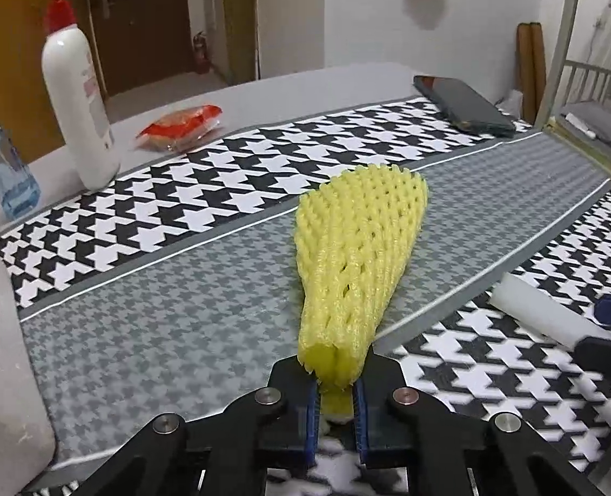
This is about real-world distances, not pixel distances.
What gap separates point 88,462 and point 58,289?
12.1 centimetres

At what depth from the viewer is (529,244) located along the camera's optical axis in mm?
188

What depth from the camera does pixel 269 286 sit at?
6.96 inches

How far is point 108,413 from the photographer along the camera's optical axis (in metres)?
0.125

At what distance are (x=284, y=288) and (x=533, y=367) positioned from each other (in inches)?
5.42

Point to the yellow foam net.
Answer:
(360,248)

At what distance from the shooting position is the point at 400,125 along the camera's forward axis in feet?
1.013

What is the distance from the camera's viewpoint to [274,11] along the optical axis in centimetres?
139.0

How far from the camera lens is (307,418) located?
0.248 feet

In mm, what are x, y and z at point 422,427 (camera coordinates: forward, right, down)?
(66, 26, 42)

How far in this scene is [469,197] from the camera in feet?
0.735

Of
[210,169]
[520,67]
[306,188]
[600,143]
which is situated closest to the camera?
[306,188]

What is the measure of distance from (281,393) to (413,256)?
130 mm

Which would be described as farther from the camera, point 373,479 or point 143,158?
point 143,158

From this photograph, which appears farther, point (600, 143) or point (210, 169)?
point (600, 143)

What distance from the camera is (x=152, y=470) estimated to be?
2.05 inches

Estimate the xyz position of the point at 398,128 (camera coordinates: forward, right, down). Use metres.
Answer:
(0.305, 0.091, -0.118)

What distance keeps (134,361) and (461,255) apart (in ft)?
0.634
